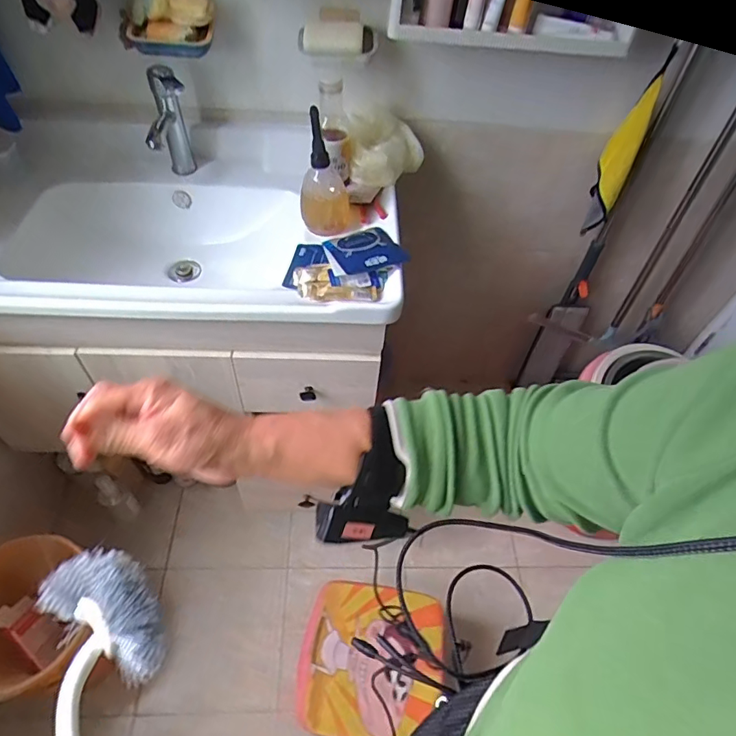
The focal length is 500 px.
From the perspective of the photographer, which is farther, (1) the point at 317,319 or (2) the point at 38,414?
(2) the point at 38,414

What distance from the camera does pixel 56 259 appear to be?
0.974 meters

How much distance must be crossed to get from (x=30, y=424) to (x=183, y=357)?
1.373 ft

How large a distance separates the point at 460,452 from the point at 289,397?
63.8 centimetres

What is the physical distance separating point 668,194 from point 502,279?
477mm

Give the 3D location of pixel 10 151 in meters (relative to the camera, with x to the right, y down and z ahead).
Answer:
(-0.671, -0.407, 0.941)

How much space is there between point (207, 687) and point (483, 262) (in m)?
1.245

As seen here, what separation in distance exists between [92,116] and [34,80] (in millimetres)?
96

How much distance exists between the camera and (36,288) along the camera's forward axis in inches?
30.23

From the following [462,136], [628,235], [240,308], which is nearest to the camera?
[240,308]

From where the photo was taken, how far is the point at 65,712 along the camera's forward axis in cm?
33.4

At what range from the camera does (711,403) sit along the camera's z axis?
0.715ft

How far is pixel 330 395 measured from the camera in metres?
0.970

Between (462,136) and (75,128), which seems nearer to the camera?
(462,136)

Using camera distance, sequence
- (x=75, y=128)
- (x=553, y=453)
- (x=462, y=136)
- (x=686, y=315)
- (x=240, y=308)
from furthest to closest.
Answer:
(x=686, y=315)
(x=75, y=128)
(x=462, y=136)
(x=240, y=308)
(x=553, y=453)

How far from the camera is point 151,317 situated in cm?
76.7

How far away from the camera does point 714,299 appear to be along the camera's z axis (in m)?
1.351

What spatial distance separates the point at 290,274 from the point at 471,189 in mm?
494

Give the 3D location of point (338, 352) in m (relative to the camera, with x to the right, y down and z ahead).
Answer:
(-0.052, -0.027, 0.872)

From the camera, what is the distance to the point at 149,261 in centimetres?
101.5

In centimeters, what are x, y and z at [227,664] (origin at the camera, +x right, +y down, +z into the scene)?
(-32.6, 68.8, 116.1)

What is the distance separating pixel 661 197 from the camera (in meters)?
1.043

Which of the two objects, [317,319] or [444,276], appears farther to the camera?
[444,276]
